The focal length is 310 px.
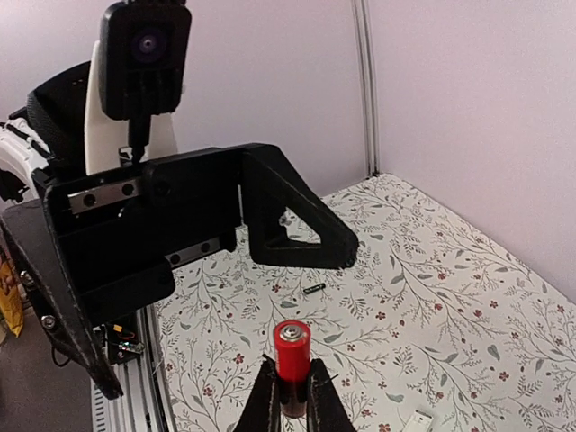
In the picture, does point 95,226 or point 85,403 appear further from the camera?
point 85,403

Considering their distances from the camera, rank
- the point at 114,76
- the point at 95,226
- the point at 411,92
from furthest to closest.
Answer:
the point at 411,92 → the point at 95,226 → the point at 114,76

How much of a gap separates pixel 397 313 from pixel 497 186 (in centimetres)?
33.4

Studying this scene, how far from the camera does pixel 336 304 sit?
526mm

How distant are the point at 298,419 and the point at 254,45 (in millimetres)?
722

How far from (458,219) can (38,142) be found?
0.79m

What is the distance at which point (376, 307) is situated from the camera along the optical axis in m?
0.51

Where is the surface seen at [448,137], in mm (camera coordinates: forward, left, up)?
(611, -357, 171)

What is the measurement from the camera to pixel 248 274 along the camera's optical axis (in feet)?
2.06

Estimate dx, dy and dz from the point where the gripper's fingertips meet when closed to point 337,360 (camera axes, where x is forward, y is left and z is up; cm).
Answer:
(34.3, -7.3, -17.5)

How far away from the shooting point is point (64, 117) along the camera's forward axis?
5.95 inches

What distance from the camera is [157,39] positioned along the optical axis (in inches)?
3.95

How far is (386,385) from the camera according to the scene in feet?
1.26

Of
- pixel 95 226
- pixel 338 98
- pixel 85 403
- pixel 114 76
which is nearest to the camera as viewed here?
pixel 114 76

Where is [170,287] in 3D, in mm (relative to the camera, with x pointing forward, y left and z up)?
(144, 60, -37)

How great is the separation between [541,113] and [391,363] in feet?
1.58

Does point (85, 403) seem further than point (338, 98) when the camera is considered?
No

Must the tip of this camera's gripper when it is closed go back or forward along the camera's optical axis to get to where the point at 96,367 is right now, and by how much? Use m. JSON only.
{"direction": "back", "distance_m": 0.038}

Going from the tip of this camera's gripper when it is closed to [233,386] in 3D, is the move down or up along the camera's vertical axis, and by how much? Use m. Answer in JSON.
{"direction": "down", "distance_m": 0.217}

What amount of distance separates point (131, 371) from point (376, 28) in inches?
36.71

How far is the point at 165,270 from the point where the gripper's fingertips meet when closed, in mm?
83

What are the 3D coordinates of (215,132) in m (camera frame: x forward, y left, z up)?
(0.682, 0.171, 0.188)

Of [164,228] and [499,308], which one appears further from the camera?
[499,308]

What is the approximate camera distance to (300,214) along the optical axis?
13.2 centimetres

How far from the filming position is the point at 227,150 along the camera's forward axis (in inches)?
5.85

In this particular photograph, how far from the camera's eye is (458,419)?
0.31 metres

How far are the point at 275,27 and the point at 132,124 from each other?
24.74 inches
